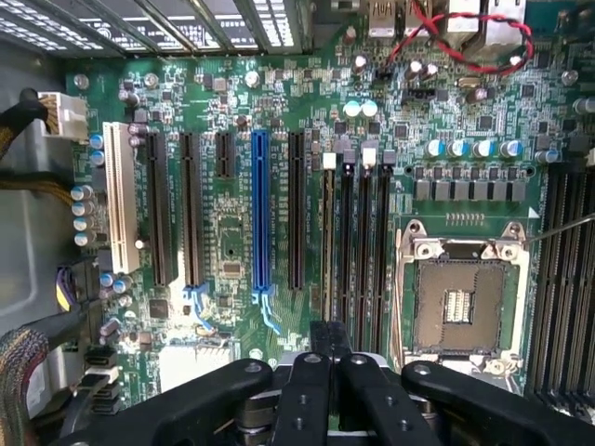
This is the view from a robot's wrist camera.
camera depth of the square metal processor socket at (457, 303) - 21.3 centimeters
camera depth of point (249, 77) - 20.1 centimeters
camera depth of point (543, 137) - 19.5 centimeters
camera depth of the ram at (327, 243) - 21.2 centimeters
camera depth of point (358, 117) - 20.1 centimeters
